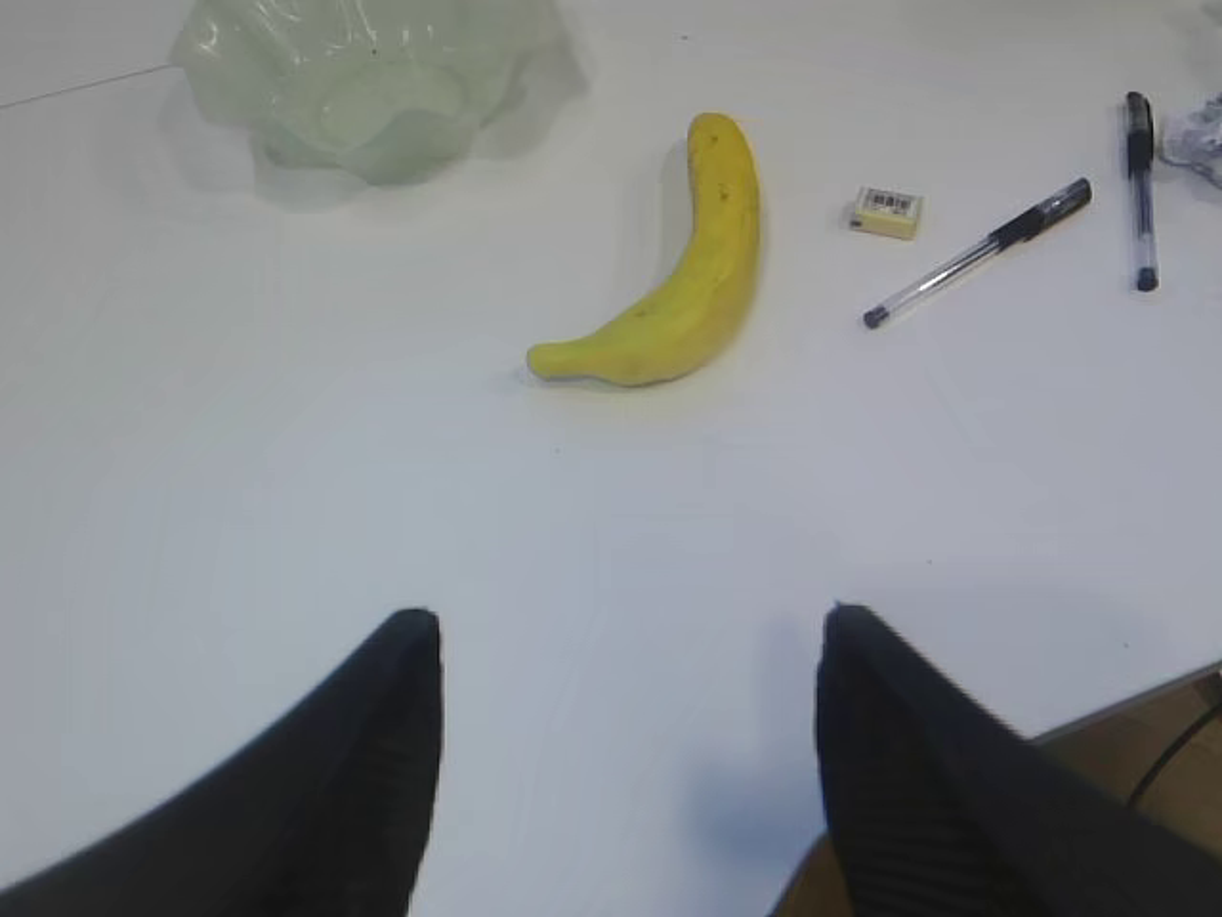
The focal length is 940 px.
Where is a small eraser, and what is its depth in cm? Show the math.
Pixel: (881, 211)
Edge pixels: (854, 207), (918, 218)
Apparent span = √((918 − 854)² + (218 − 207)²) = 65 px
Real span ≈ 3.2 cm
Distance from the camera = focal length × real span ÷ apparent span = 940 × 3.2 ÷ 65 = 46.3 cm
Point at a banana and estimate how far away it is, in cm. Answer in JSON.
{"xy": [690, 319], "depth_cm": 41.5}
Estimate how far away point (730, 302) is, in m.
0.428
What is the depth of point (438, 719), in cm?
11.7
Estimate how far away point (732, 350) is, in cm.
44.4
